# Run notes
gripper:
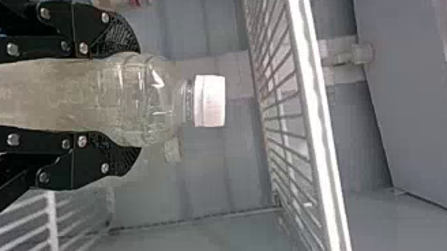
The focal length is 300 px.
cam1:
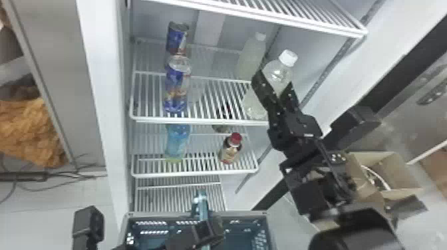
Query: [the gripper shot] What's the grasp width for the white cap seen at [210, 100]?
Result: My estimate is 0.7 inches.
